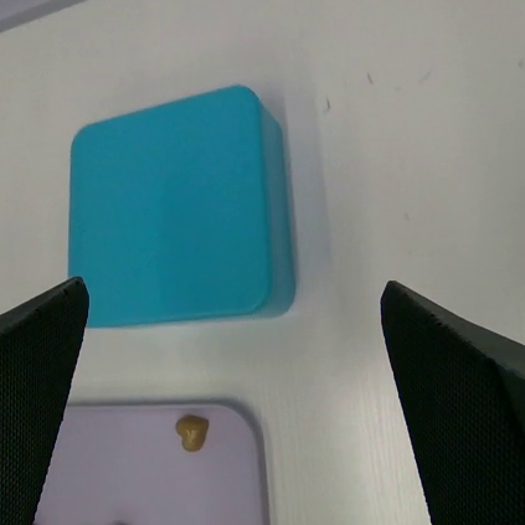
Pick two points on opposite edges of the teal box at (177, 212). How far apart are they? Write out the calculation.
Actual size: about 17.9 cm
Opposite edges: (169, 103), (185, 319)
Size in the image = sqrt((185 - 169)^2 + (319 - 103)^2) = 217 px
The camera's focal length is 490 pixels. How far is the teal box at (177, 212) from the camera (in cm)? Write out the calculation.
Depth = focal length * actual size / size in the image = 490 * 17.9 / 217 = 40.4 cm
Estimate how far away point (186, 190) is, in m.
0.38
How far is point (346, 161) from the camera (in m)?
0.41
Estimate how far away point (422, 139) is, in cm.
38.9
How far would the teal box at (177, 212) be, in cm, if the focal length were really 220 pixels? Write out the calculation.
Depth = focal length * actual size / size in the image = 220 * 17.9 / 217 = 18.1 cm
